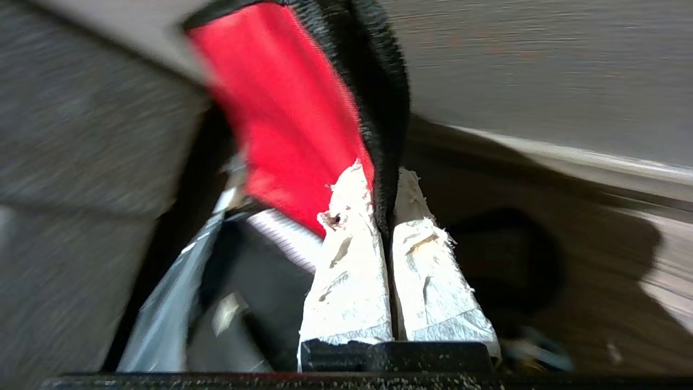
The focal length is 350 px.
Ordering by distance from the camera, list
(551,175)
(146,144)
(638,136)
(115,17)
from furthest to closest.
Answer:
(146,144)
(115,17)
(551,175)
(638,136)

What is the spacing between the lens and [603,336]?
0.26m

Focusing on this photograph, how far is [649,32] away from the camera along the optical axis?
0.13 m

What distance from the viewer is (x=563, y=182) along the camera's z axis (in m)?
0.29

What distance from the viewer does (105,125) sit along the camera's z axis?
1.729 feet

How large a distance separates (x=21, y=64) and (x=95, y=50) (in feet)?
0.28

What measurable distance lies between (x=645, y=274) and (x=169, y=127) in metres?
0.65

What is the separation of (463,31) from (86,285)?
0.70 meters

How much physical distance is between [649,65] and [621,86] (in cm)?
2.3

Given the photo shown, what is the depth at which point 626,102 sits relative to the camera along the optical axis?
0.18 meters

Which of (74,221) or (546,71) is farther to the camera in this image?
(74,221)

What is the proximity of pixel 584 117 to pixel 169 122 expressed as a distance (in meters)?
0.59

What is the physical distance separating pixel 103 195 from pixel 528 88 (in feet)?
1.99

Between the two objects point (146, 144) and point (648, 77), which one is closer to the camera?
point (648, 77)

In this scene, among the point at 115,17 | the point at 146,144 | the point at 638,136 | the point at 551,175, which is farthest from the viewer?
the point at 146,144

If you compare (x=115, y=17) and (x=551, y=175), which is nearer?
(x=551, y=175)

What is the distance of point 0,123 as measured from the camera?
1.480ft

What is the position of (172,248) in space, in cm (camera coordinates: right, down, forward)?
(-34.4, 10.2, 67.8)

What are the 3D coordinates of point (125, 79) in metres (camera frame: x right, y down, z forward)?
(-0.342, -0.180, 0.530)

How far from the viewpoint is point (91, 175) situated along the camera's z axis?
1.743 feet

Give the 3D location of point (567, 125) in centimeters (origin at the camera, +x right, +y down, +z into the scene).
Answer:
(14.5, -4.7, 23.0)

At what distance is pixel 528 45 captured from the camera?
0.551 ft

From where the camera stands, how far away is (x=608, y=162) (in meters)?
0.24
